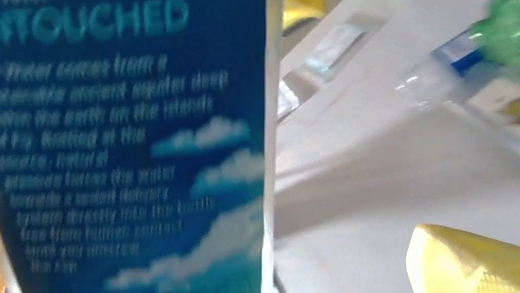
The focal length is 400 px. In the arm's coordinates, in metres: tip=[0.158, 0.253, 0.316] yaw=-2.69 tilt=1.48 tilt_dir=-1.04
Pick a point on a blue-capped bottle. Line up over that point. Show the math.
Blue-capped bottle: pixel (111, 139)
Going straight down, the gripper lands: below the image
Error right in the image ≈ 0.022 m
Error up in the image ≈ -0.019 m (as if seen from straight overhead; perspective puts the point's pixel above the landing spot)
Image right, in the arm's axes = (cos(yaw), sin(yaw)) = (cos(-2.69), sin(-2.69)) = (-0.900, -0.436)
Image up, in the arm's axes = (-sin(yaw), cos(yaw)) = (0.436, -0.900)
Move = error right × image right + error up × image up = 0.022 × (-0.900, -0.436) + (-0.019) × (0.436, -0.900) = (-0.028, 0.008) m
Target = tip + move = (0.158, 0.253) + (-0.028, 0.008) = (0.130, 0.261) m
Length of the move = √((-0.028)² + 0.008²) = 0.029 m
Already lined up (within 0.02 m)? 0.029 ≥ 0.02, so no
